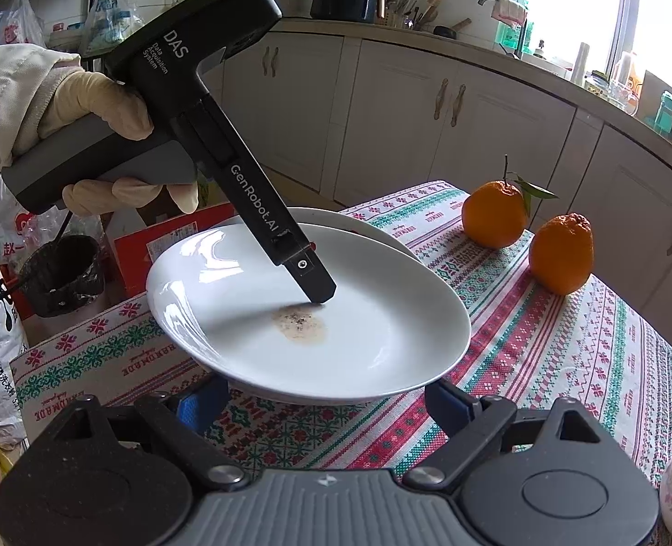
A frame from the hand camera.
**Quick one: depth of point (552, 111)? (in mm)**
Approximately 729 millimetres

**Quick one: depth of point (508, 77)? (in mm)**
Approximately 769 millimetres

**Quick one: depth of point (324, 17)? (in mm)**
Approximately 1048 millimetres

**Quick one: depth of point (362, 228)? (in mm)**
Approximately 284 millimetres

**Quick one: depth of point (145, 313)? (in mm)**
Approximately 220 millimetres

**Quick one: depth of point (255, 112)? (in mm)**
Approximately 1497 millimetres

